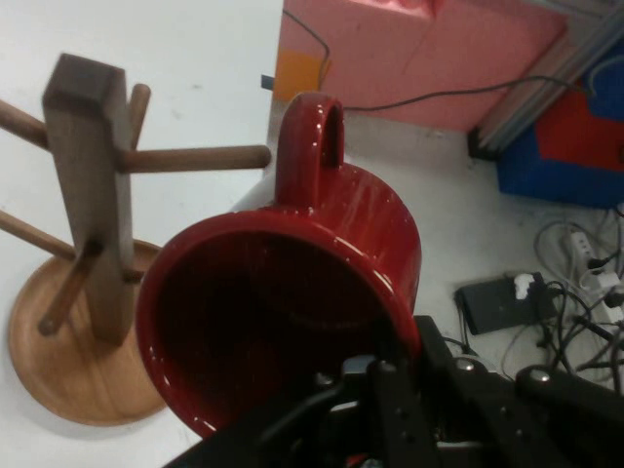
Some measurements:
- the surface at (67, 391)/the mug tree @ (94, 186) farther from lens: the surface at (67, 391)
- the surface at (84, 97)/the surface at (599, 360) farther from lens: the surface at (599, 360)
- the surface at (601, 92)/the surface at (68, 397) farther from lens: the surface at (601, 92)
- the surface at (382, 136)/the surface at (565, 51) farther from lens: the surface at (382, 136)
